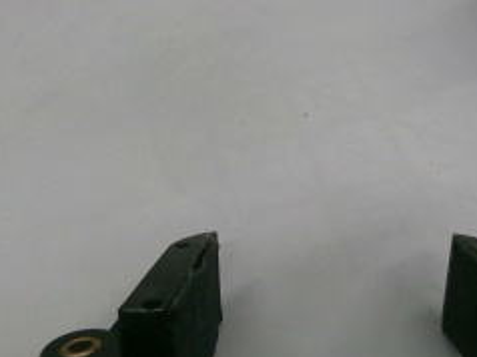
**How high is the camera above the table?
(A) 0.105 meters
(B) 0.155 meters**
(A) 0.105 meters

